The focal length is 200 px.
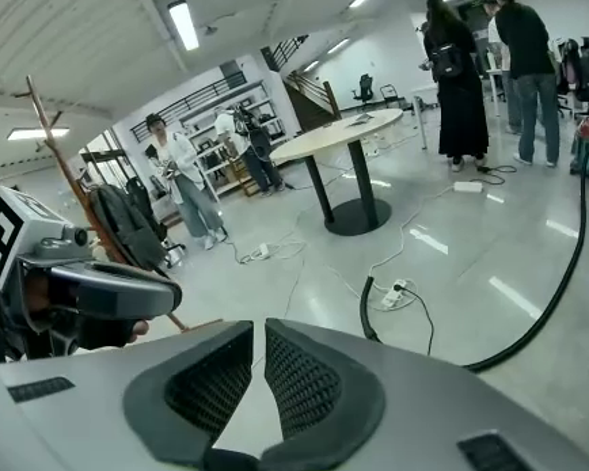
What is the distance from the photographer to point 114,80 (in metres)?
1.946

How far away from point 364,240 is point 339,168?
1782mm

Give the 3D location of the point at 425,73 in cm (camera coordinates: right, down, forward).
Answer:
(344.0, -386.7, 392.6)

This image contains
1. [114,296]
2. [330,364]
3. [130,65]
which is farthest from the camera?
[130,65]

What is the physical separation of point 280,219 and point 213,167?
2390 mm

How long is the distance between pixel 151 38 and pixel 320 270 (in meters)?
3.525

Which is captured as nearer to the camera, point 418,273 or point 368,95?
point 418,273

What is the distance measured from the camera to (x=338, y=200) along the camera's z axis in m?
2.170

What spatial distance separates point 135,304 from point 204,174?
4.109m

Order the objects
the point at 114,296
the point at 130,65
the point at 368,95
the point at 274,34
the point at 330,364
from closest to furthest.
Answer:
1. the point at 330,364
2. the point at 114,296
3. the point at 130,65
4. the point at 274,34
5. the point at 368,95

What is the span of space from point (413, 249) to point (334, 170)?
2.024 meters

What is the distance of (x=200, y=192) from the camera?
2.092 meters

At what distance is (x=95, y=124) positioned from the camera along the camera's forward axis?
257.9cm

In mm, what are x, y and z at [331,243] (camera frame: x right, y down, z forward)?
(292, 65, 1617)

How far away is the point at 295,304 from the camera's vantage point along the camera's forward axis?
1.248m

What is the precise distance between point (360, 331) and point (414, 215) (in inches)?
40.10

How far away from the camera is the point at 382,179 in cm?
218.8

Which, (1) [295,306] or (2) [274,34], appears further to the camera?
(2) [274,34]

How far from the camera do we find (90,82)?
157.5 centimetres

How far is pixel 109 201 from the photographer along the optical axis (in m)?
0.633

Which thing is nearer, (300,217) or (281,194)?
(300,217)

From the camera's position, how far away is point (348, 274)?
1.302 meters

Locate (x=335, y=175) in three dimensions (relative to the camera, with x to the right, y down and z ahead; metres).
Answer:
(0.585, -0.815, 2.779)
